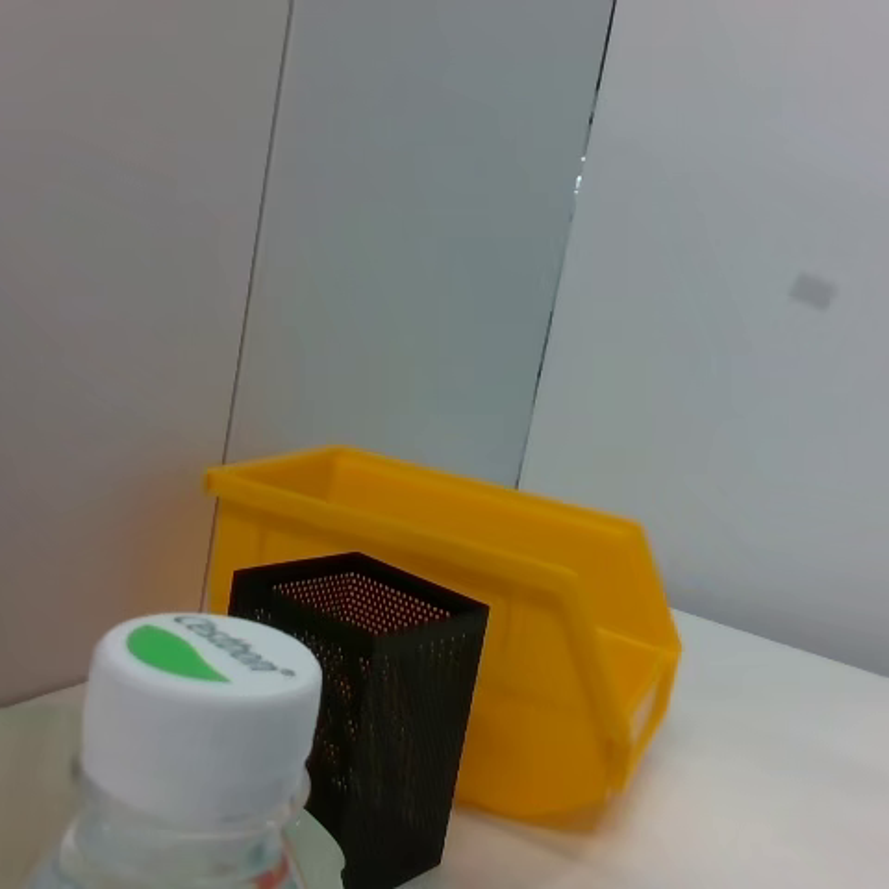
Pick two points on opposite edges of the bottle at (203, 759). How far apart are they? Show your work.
Real size ≈ 3.0 cm
Edges: (82, 747), (304, 769)
Size in the image = √((304 - 82)² + (769 - 747)²) = 223 px
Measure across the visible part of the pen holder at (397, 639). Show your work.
Real size ≈ 11.7 cm
Edges: (336, 555), (446, 829)
Size in the image = √((446 - 336)² + (829 - 555)²) = 295 px
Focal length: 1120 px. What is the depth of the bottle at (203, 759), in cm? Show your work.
Depth = focal length · real size / size in the image = 1120 · 3.0 / 223 = 15.1 cm
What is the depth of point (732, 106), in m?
0.891
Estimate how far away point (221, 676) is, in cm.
15.2
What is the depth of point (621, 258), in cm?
93.8
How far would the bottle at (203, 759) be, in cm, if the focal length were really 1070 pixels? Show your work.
Depth = focal length · real size / size in the image = 1070 · 3.0 / 223 = 14.4 cm
